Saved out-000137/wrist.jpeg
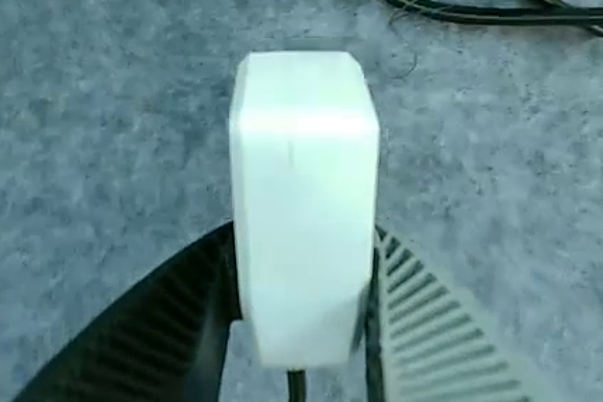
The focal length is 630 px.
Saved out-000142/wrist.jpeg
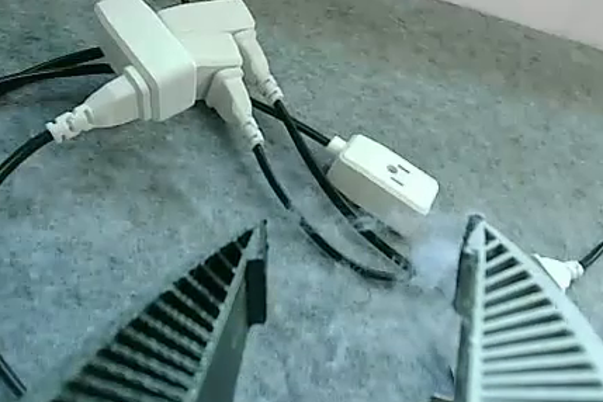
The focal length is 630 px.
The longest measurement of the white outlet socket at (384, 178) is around 5.5 cm.
